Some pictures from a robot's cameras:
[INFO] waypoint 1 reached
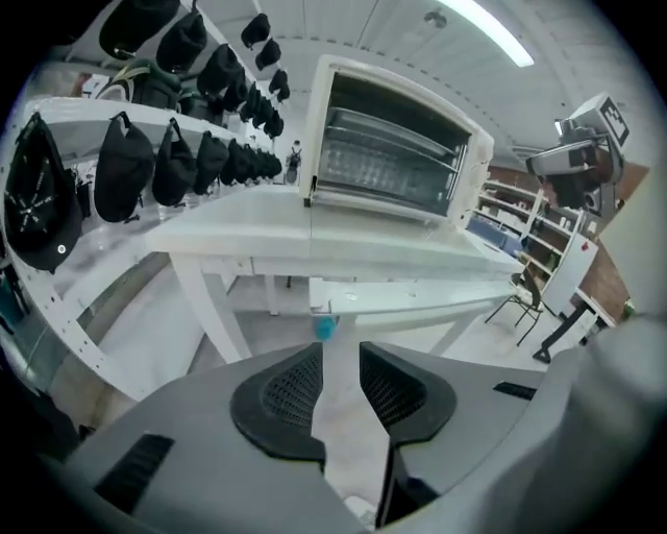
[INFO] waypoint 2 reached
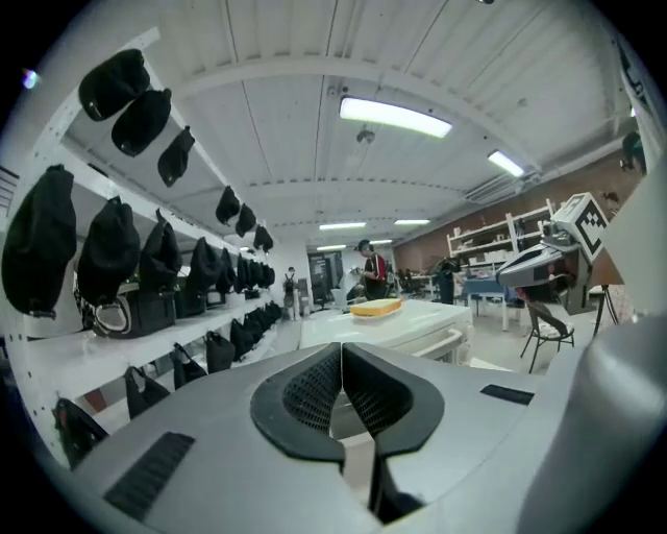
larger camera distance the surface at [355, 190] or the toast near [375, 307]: surface at [355, 190]
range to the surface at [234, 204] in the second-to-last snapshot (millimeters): 262
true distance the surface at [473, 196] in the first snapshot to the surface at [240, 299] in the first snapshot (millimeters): 1420
